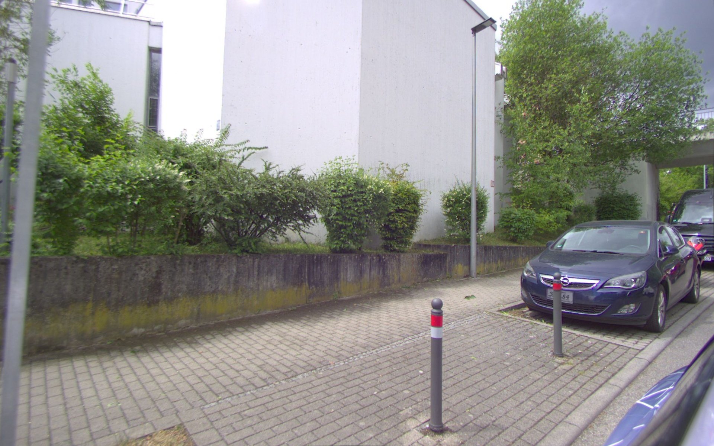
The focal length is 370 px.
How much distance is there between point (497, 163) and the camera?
16.4 meters

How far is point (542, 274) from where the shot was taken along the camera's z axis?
5.34m

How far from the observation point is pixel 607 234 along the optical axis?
7498mm

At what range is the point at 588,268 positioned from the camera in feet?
16.4

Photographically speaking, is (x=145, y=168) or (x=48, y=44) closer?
(x=48, y=44)

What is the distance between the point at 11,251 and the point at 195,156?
2905 mm

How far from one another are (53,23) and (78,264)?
150 inches

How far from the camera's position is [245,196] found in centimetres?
521

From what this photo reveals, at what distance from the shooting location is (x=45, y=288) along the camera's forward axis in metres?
3.87

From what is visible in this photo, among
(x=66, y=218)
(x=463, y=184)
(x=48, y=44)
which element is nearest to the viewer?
(x=48, y=44)

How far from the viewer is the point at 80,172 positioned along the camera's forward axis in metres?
4.08

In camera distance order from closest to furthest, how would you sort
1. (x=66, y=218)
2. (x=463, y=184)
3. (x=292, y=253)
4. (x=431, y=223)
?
(x=66, y=218) → (x=292, y=253) → (x=463, y=184) → (x=431, y=223)

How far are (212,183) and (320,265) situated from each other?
86.5 inches

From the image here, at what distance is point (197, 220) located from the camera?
21.3 ft

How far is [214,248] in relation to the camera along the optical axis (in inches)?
243

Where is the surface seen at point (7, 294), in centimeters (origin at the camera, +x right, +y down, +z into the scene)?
(-344, 73, 368)

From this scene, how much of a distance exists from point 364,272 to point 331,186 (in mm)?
1706

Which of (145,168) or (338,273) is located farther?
(338,273)

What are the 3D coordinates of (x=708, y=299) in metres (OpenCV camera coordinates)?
(6.47, 1.41, 6.70)

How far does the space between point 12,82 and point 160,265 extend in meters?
2.38

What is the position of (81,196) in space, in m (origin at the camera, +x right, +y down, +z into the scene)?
(-3.03, -0.24, 4.14)

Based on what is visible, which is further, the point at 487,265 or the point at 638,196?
the point at 638,196

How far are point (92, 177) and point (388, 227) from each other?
5.29 m
